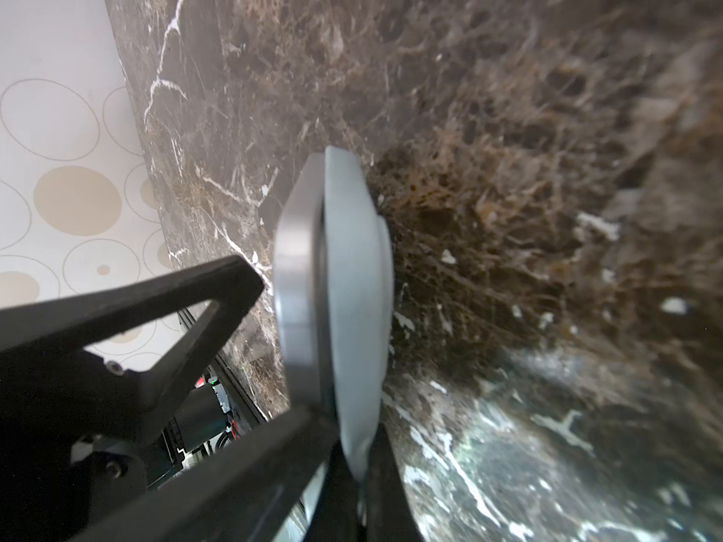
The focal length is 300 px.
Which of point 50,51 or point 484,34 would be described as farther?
point 50,51

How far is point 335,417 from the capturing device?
0.073 m

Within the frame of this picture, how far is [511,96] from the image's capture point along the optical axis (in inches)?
2.83

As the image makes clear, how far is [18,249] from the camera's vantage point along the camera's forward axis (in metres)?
0.466

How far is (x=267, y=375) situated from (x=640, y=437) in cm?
25.8

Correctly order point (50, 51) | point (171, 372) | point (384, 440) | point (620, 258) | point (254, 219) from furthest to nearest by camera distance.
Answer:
point (50, 51), point (254, 219), point (171, 372), point (384, 440), point (620, 258)

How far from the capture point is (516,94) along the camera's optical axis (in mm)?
71

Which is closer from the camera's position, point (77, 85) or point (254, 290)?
point (254, 290)

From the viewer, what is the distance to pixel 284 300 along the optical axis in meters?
0.065

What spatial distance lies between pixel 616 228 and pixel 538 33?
0.140ft

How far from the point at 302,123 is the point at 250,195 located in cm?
8.2

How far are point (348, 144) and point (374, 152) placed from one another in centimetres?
1.5

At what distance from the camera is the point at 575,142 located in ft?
0.213

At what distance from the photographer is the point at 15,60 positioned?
417 mm

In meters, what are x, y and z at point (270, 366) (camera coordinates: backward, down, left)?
(-0.262, 0.077, 0.078)

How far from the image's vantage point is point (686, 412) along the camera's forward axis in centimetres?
6.2

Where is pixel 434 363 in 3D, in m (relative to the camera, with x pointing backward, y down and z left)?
(-0.114, 0.033, -0.027)

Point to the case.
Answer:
(356, 281)
